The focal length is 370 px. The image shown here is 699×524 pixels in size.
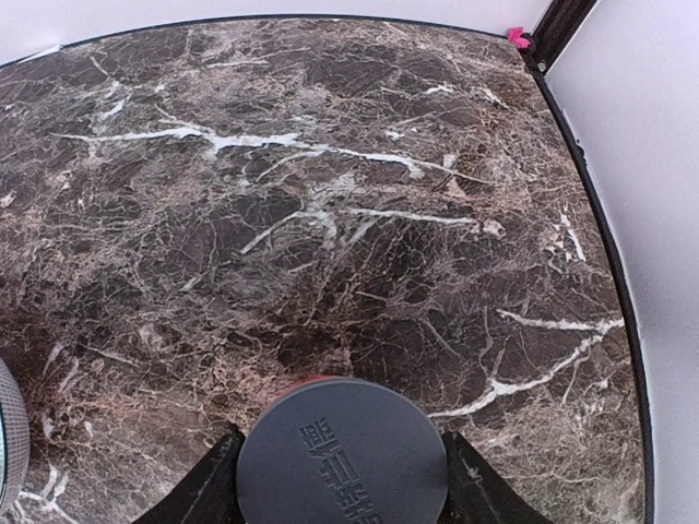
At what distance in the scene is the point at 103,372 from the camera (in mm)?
173

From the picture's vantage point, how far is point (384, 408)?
84 mm

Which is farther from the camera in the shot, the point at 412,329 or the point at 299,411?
the point at 412,329

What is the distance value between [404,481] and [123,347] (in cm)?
16.8

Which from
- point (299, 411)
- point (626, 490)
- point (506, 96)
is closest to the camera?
point (299, 411)

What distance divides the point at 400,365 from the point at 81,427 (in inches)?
7.22

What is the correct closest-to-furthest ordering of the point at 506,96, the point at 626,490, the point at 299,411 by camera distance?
the point at 299,411, the point at 626,490, the point at 506,96

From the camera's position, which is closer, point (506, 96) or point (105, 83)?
point (105, 83)

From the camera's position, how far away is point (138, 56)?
252 millimetres

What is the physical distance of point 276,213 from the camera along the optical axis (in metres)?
0.217

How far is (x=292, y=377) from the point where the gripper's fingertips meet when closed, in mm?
97

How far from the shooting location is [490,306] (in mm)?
214

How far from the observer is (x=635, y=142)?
264 mm

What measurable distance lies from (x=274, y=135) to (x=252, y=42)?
0.108m

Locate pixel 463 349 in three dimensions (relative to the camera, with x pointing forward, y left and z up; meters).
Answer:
(0.203, -0.071, -0.050)

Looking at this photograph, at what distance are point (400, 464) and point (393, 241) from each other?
0.154 meters

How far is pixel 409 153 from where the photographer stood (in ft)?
0.802

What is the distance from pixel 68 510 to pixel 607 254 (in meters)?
0.430

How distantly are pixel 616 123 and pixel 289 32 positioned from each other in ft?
1.057

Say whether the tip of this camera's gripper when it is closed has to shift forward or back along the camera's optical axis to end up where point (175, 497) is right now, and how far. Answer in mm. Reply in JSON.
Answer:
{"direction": "back", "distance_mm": 33}

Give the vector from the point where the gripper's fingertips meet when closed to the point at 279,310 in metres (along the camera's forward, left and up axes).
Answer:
(0.105, 0.033, 0.026)

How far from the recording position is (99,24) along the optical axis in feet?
0.892

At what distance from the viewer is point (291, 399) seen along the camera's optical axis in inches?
3.25

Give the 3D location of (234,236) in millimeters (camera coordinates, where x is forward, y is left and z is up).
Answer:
(210, 60, 15)

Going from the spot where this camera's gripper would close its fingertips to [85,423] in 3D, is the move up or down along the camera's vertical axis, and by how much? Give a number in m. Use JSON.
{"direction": "down", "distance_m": 0.037}

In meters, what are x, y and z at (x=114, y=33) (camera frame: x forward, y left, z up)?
(0.285, 0.230, 0.235)

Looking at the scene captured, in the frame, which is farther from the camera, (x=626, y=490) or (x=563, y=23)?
(x=563, y=23)
